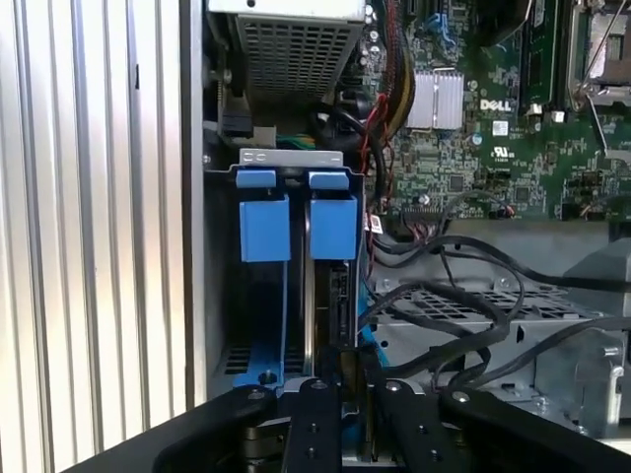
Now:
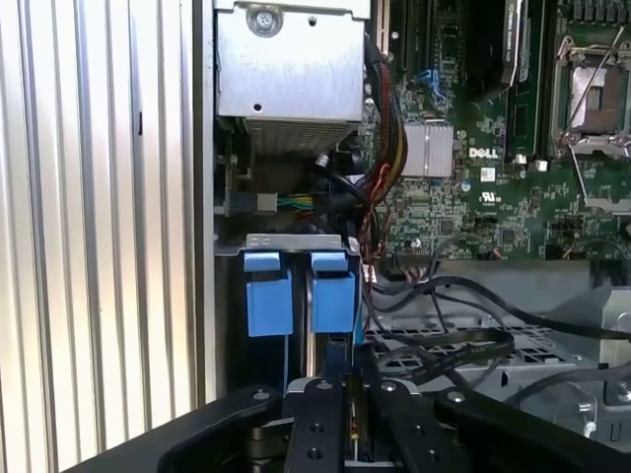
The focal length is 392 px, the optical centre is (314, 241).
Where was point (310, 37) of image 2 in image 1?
out of view
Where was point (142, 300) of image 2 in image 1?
[138, 258]
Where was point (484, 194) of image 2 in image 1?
[496, 149]
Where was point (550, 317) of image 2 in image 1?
[568, 275]
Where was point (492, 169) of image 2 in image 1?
[505, 123]
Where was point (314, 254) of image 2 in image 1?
[312, 173]
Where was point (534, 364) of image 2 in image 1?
[552, 319]
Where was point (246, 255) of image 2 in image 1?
[239, 172]
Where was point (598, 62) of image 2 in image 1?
[617, 9]
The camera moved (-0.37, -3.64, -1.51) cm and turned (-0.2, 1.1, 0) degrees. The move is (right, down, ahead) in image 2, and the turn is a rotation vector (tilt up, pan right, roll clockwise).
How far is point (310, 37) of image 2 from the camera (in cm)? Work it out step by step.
In image 1: out of view, so can't triangulate
Depth by eye: about 16.6 cm
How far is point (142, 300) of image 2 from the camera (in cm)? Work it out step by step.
In image 1: (138, 258)
Lens distortion: small
With the camera's turn undone = (138, 258) rotated by (0.2, -1.1, 0) degrees = (129, 257)
Shift in y = 257 - 300 = -43 px
Pixels from centre = 257 - 241 = 16 px
Depth = (focal length * move down - pixels from centre * move ahead) / shift = (392 * (-3.64) - 16 * (-1.51)) / (-43) = (-1426.88 - (-24.16)) / (-43) = -1402.72 / (-43) = 32.6 cm
